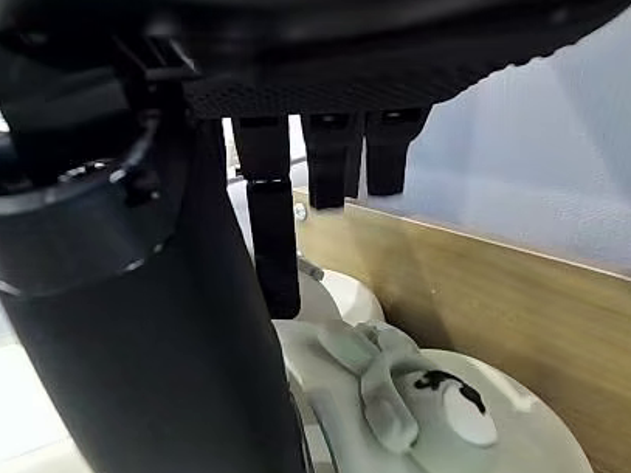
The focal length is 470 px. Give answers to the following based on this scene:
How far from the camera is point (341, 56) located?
59 mm

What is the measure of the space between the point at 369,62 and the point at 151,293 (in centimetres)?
4.0

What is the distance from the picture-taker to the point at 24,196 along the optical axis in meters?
0.05

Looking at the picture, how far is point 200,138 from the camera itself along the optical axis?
0.197 feet

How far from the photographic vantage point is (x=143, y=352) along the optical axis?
0.181 ft

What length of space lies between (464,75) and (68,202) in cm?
5.4

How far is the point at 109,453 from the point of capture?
63 millimetres

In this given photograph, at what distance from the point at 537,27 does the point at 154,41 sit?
4.4 cm

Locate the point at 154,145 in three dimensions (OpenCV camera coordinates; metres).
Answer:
(-0.019, -0.011, 0.053)

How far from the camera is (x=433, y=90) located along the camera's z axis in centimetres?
7.0

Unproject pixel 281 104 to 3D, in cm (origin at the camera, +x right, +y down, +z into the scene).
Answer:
(-0.5, -2.0, 6.9)

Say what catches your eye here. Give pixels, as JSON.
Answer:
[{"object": "slipper", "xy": [436, 472]}]

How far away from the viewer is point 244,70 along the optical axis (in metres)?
0.06

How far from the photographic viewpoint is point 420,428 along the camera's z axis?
0.288ft

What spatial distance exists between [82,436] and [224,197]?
0.124ft
